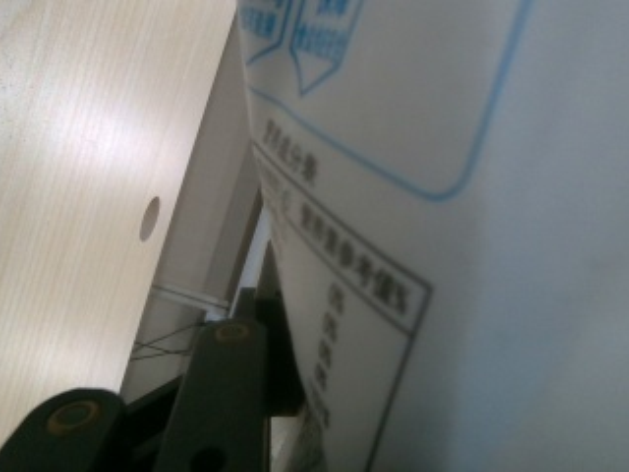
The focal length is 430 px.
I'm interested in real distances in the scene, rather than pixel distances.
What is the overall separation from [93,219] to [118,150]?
2.24 inches

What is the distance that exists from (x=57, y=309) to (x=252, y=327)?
284mm

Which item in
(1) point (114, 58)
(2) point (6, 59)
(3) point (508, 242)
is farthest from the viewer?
(1) point (114, 58)

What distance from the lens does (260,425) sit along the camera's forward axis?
0.209 ft

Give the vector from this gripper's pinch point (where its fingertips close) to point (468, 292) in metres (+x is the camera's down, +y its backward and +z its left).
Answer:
(0.001, 0.059, -0.012)

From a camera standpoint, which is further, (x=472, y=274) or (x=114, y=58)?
(x=114, y=58)

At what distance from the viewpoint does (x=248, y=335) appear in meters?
0.084

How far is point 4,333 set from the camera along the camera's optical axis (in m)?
0.248

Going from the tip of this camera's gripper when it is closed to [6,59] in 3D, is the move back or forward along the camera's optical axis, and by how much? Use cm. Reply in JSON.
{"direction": "forward", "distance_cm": 7.1}

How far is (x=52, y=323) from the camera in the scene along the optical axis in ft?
1.005

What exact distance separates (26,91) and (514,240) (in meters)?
0.233

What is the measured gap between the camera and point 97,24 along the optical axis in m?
0.246

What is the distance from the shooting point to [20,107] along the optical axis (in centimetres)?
20.2

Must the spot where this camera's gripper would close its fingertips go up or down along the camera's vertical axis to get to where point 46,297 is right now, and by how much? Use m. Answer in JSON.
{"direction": "down", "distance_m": 0.035}

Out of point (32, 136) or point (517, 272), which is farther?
point (32, 136)

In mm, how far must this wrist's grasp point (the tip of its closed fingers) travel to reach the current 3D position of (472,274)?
60

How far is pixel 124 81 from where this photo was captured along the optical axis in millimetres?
305

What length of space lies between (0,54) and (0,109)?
0.024 m

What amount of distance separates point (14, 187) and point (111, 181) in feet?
0.395

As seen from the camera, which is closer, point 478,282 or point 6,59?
point 478,282

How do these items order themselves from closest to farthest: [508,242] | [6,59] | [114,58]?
[508,242] → [6,59] → [114,58]

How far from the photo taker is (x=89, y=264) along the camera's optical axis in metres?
0.342

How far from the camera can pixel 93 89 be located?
26.3 centimetres

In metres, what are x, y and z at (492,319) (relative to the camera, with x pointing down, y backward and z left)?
(0.010, -0.054, -0.022)

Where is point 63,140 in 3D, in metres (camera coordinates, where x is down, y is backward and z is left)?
(-0.056, -0.248, 0.148)

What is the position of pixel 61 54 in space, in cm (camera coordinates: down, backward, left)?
(-9.6, -22.1, 13.3)

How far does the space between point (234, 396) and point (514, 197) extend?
0.051 m
